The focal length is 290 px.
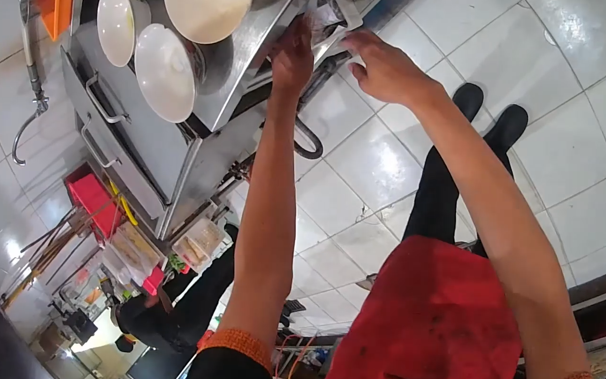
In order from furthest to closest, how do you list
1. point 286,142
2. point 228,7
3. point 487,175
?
1. point 286,142
2. point 228,7
3. point 487,175

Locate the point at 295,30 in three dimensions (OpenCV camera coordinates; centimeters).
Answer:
(-1.7, -25.2, 41.6)

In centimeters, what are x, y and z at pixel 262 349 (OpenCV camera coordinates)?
(-4.6, 16.4, 27.0)

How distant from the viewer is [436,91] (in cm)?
29.5

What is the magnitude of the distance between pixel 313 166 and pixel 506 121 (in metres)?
0.972

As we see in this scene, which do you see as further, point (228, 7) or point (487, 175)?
point (228, 7)

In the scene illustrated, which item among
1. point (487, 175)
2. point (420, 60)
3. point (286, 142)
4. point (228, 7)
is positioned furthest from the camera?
point (420, 60)

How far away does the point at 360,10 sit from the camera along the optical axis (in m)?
0.506

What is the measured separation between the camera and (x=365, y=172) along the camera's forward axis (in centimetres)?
141.3

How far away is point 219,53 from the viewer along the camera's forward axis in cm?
37.9

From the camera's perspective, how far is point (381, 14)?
29.82 inches

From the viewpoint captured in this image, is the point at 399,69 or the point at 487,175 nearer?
the point at 487,175

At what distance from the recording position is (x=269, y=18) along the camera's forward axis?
31.1 centimetres

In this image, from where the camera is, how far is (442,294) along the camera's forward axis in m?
0.494

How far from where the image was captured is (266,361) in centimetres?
26.4

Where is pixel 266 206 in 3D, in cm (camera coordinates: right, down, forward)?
(-4.8, 2.1, 37.7)

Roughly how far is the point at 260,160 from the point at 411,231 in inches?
18.82

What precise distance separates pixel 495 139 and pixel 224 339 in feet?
3.217

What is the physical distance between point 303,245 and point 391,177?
0.870 meters

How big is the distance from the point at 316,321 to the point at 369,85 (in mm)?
2701

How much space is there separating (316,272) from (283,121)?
184.6 centimetres

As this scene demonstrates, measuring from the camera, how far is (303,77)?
16.71 inches

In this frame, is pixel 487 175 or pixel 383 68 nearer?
pixel 487 175
